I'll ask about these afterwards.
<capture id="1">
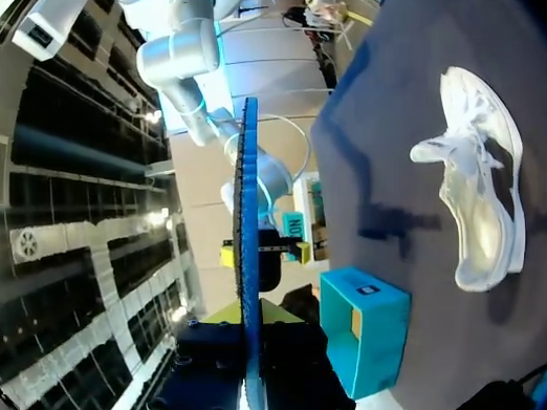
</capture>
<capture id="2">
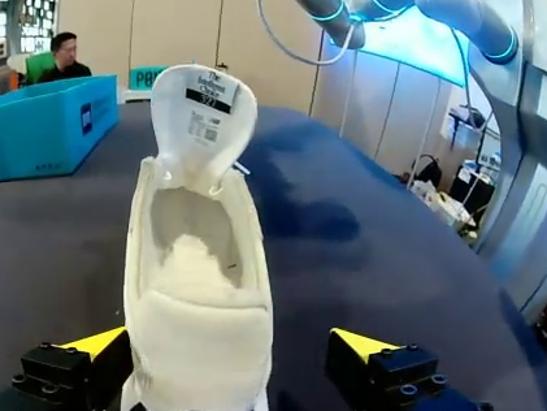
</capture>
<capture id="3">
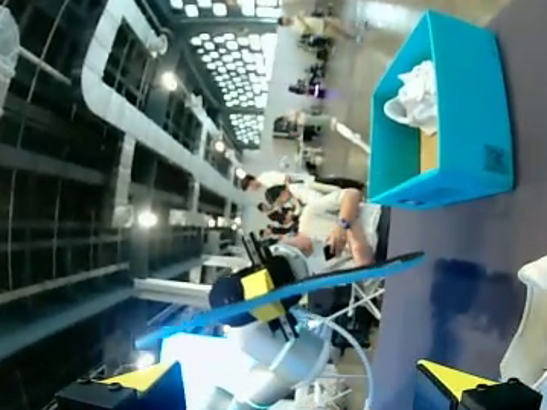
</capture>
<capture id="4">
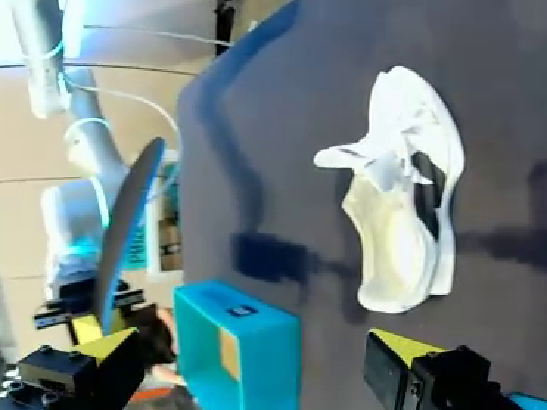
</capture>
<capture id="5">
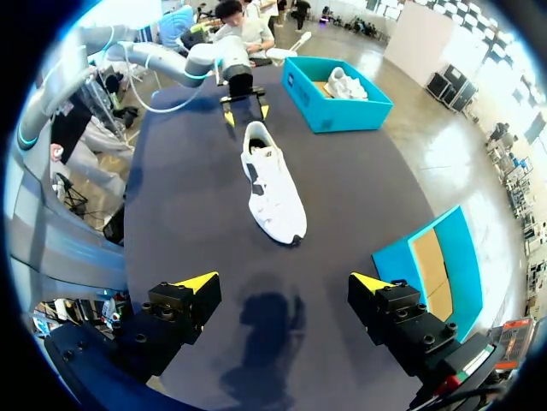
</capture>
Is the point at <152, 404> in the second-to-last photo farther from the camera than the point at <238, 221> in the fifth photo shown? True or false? true
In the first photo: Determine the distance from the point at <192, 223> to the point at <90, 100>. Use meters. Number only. 4.1
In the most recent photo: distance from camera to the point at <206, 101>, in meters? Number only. 0.6
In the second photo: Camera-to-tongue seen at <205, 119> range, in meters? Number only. 0.2
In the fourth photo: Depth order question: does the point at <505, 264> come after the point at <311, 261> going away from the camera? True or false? false
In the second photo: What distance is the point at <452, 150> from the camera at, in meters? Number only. 2.4
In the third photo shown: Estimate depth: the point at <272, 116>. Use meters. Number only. 7.9
